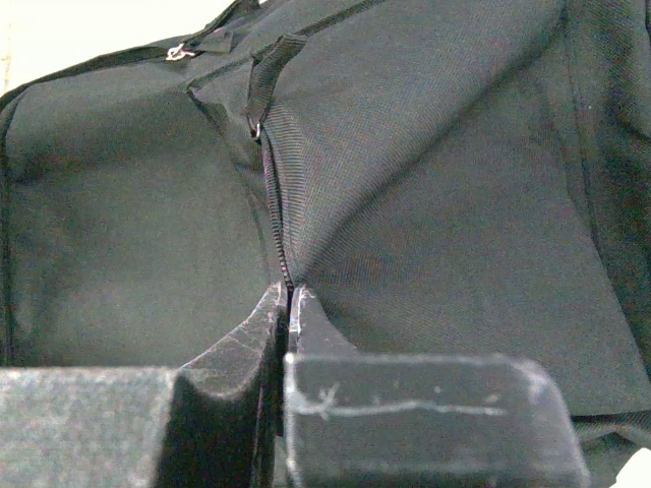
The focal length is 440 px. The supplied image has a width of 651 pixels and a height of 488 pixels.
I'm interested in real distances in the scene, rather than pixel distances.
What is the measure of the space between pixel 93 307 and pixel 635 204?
33.0 centimetres

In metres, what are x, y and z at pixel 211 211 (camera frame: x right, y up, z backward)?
(-0.073, 0.020, -0.279)

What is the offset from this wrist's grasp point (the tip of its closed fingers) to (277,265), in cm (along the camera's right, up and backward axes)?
(-1.9, 0.5, -12.1)

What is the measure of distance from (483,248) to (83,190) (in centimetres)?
25.3

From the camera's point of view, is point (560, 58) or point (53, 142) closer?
point (560, 58)

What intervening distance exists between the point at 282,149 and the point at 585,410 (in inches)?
7.47

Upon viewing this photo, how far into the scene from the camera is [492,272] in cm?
23.3

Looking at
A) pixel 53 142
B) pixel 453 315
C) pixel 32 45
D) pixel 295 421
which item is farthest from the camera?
pixel 32 45

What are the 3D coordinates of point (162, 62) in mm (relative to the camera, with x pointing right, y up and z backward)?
(-96, 107, -254)

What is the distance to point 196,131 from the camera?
26.1 cm

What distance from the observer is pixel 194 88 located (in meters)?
0.24

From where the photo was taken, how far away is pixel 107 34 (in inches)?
16.04

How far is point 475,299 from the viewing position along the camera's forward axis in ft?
0.76

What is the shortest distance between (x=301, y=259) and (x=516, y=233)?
13.3cm

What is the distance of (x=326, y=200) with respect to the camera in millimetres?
173

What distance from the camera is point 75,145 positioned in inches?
10.68

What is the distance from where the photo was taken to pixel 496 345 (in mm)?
223

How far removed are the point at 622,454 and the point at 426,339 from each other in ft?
0.41

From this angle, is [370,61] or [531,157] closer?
[370,61]

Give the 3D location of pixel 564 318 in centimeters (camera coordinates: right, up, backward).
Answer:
(12.1, -3.8, -22.8)

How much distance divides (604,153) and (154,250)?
10.74 inches

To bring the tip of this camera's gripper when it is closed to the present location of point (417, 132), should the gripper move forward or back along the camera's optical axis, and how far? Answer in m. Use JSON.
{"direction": "forward", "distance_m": 0.046}

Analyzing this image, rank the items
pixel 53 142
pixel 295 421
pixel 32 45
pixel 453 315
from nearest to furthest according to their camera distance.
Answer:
pixel 295 421, pixel 453 315, pixel 53 142, pixel 32 45

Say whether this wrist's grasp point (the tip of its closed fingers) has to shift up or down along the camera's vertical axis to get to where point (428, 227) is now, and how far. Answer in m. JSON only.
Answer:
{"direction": "up", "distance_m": 0.027}

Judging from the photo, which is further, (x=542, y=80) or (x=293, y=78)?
(x=542, y=80)

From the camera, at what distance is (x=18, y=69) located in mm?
432

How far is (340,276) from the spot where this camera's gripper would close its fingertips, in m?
0.07
